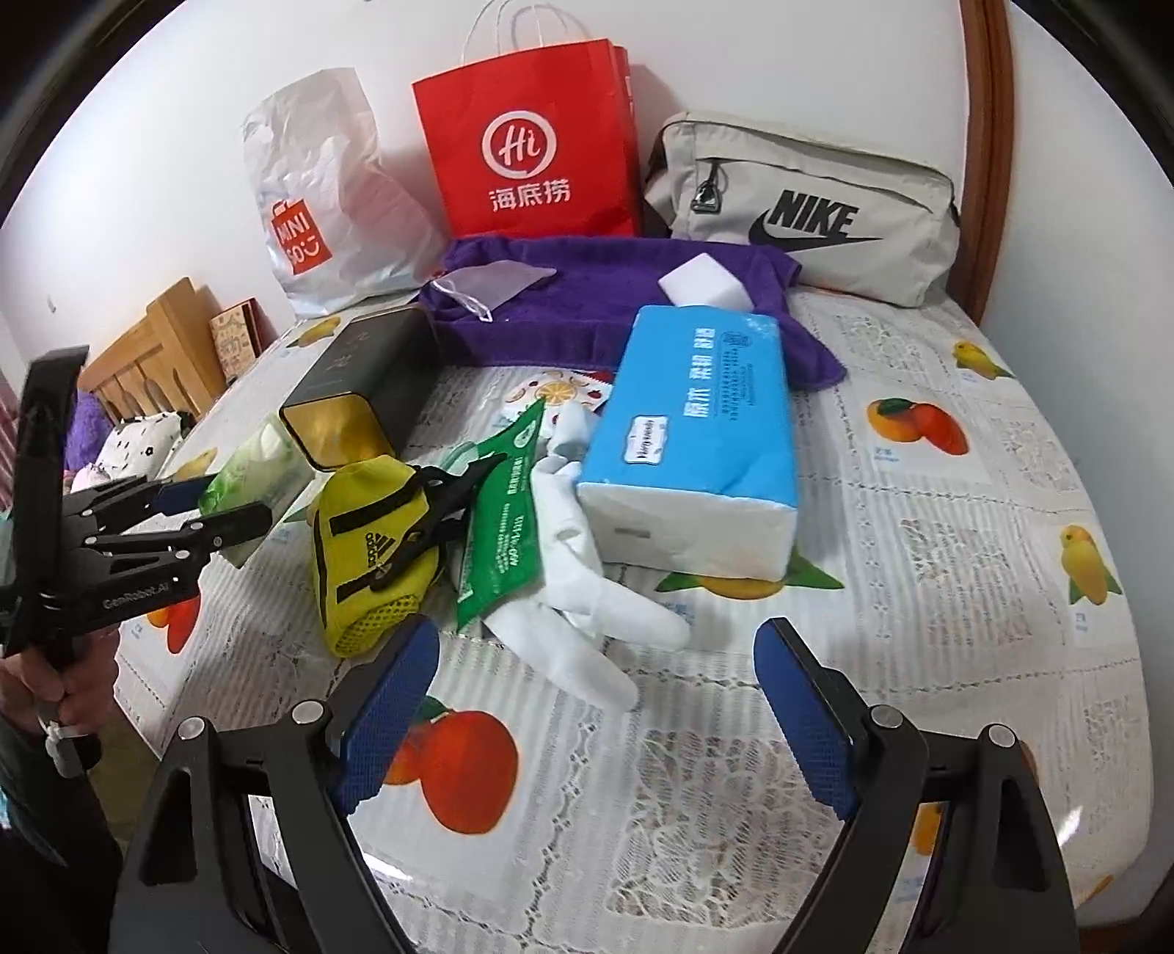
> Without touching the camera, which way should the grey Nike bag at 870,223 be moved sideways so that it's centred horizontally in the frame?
left
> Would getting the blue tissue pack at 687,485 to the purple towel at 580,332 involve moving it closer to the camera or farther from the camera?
farther
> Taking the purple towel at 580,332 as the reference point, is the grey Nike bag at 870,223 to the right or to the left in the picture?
right
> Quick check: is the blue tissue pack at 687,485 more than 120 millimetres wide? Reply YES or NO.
NO.
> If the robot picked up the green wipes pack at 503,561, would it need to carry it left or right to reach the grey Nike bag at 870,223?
right
